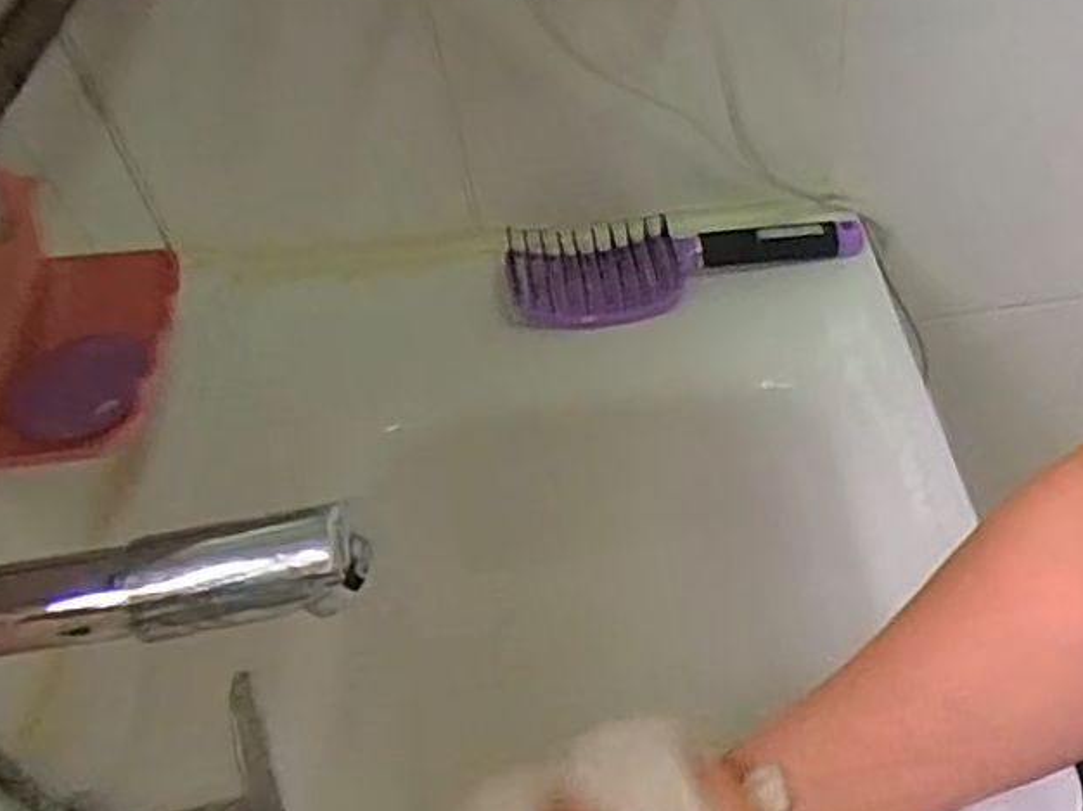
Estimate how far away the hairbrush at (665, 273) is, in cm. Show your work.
Edge pixels: (503, 286), (865, 248)
Physical span across the line of sight ≈ 24.6 cm
Span in pixels = sqrt((865 - 503)^2 + (286 - 248)^2) = 364 px
Focal length ≈ 1020 px
Depth = focal length * physical span / span in pixels = 1020 * 24.6 / 364 = 68.9 cm
